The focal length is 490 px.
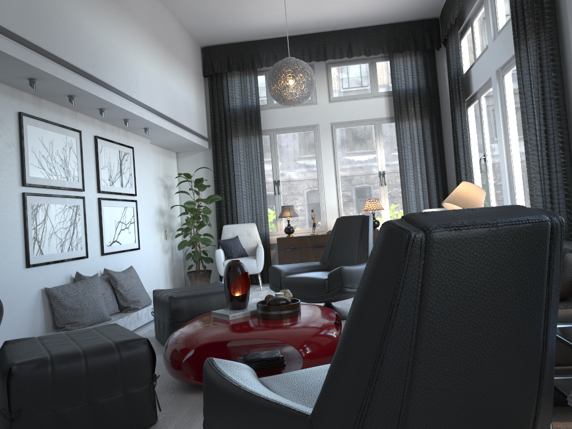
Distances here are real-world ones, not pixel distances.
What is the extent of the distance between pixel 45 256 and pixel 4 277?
0.44 m

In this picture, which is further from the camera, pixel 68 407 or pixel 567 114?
pixel 567 114

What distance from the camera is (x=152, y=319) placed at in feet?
14.7

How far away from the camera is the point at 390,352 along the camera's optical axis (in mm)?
853

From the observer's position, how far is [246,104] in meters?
6.71

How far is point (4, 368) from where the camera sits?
1.87 m

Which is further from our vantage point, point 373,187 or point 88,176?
point 373,187

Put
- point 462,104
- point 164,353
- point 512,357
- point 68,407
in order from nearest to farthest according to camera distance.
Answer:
1. point 512,357
2. point 68,407
3. point 164,353
4. point 462,104

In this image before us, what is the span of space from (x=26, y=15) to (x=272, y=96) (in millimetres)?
2623

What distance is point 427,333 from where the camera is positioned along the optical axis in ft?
2.79

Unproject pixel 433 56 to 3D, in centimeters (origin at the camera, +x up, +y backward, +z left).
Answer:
(180, -646, -192)

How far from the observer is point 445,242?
830 mm

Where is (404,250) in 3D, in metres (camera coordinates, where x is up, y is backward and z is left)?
(-0.09, -0.82, -0.20)

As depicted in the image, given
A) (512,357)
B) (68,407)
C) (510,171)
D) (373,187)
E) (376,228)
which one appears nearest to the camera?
(512,357)

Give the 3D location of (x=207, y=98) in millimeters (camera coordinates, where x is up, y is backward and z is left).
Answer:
(1345, -6931, 1099)

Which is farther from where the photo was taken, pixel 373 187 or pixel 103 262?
pixel 373 187

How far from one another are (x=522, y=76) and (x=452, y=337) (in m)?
3.43

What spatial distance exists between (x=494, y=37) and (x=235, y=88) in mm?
3349

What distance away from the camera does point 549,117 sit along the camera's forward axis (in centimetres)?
336

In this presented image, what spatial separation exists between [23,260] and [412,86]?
197 inches

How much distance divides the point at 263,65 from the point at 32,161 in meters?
3.75

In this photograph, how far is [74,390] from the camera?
1.90m

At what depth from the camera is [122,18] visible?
4.39 metres
